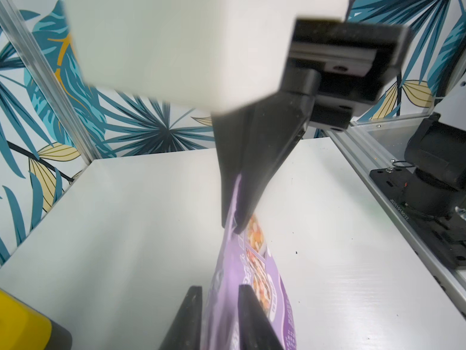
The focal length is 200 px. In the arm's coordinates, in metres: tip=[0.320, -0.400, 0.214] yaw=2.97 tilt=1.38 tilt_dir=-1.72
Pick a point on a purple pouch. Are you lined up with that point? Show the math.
Purple pouch: pixel (232, 275)
Going straight down, the gripper lands at: (219, 293)
Gap right in the picture ≈ 0.006 m
Gap up in the picture ≈ 0.011 m
Picture right, in the arm's axes = (cos(yaw), sin(yaw)) = (cos(2.97), sin(2.97)) = (-0.985, 0.171)
Picture up, in the arm's axes = (-sin(yaw), cos(yaw)) = (-0.171, -0.985)
Move = gap right * picture right + gap up * picture up = 0.006 * (-0.985, 0.171) + 0.011 * (-0.171, -0.985) = (-0.008, -0.010) m
Target = tip + move = (0.320, -0.400) + (-0.008, -0.010) = (0.312, -0.410) m
Length of the move = sqrt((-0.008)^2 + (-0.010)^2) = 0.013 m
Lined up (within 0.02 m)? 0.013 < 0.02, so yes
